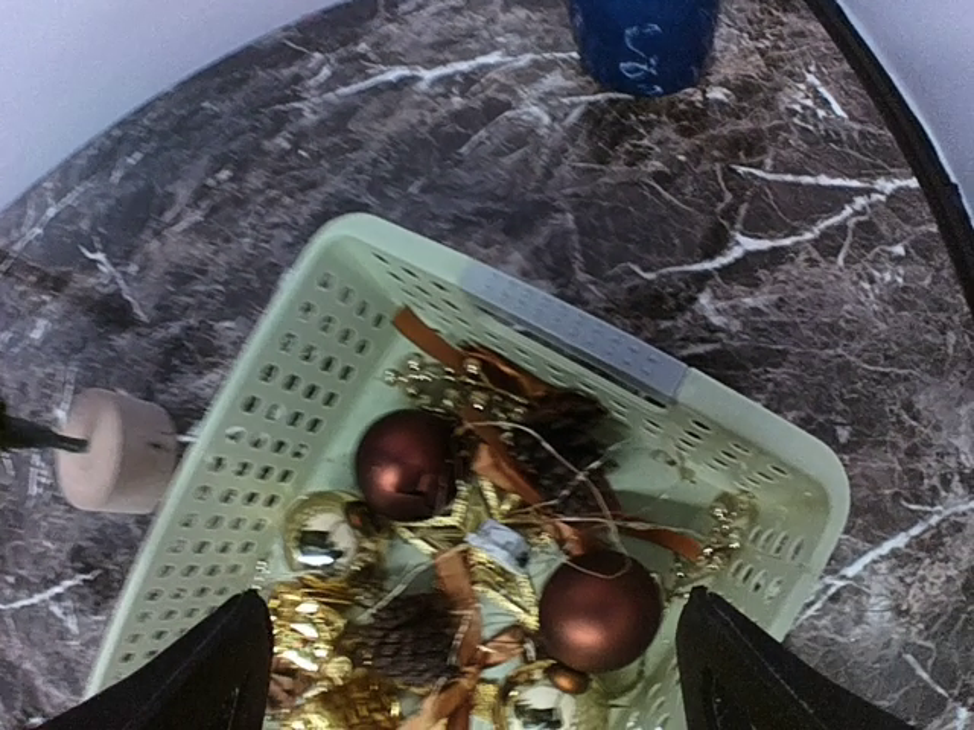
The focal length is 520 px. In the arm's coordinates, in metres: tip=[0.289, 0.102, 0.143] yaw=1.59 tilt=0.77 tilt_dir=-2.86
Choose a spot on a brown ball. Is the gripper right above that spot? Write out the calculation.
Brown ball: at (600, 622)
Going straight down, the gripper lands at: (541, 575)
Gap right in the picture ≈ 0.023 m
Gap up in the picture ≈ -0.016 m
Picture right, in the arm's axes = (cos(yaw), sin(yaw)) = (cos(1.59), sin(1.59)) = (-0.019, 1.000)
Picture up, in the arm's axes = (-sin(yaw), cos(yaw)) = (-1.000, -0.019)
Move = gap right × picture right + gap up × picture up = 0.023 × (-0.019, 1.000) + (-0.016) × (-1.000, -0.019) = (0.016, 0.023) m
Goal = tip + move = (0.289, 0.102) + (0.016, 0.023) = (0.305, 0.125) m
Distance to move = √(0.016² + 0.023²) = 0.028 m
Lined up (within 0.02 m)? 0.028 ≥ 0.02, so no
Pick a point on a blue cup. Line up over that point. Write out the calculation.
Blue cup: at (641, 46)
Going straight down, the gripper lands at: (541, 575)
Gap right in the picture ≈ 0.070 m
Gap up in the picture ≈ 0.246 m
Picture right, in the arm's axes = (cos(yaw), sin(yaw)) = (cos(1.59), sin(1.59)) = (-0.019, 1.000)
Picture up, in the arm's axes = (-sin(yaw), cos(yaw)) = (-1.000, -0.019)
Move = gap right × picture right + gap up × picture up = 0.070 × (-0.019, 1.000) + 0.246 × (-1.000, -0.019) = (-0.247, 0.065) m
Goal = tip + move = (0.289, 0.102) + (-0.247, 0.065) = (0.042, 0.167) m
Distance to move = √((-0.247)² + 0.065²) = 0.255 m
Lined up to begin with (within 0.02 m)? 0.255 ≥ 0.02, so no
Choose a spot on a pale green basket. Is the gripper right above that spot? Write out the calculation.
Pale green basket: at (299, 399)
Going straight down, the gripper lands at: (541, 575)
Gap right in the picture ≈ -0.103 m
Gap up in the picture ≈ 0.073 m
Picture right, in the arm's axes = (cos(yaw), sin(yaw)) = (cos(1.59), sin(1.59)) = (-0.019, 1.000)
Picture up, in the arm's axes = (-sin(yaw), cos(yaw)) = (-1.000, -0.019)
Move = gap right × picture right + gap up × picture up = -0.103 × (-0.019, 1.000) + 0.073 × (-1.000, -0.019) = (-0.071, -0.104) m
Goal = tip + move = (0.289, 0.102) + (-0.071, -0.104) = (0.218, -0.002) m
Distance to move = √((-0.071)² + (-0.104)²) = 0.126 m
Lined up (within 0.02 m)? 0.126 ≥ 0.02, so no
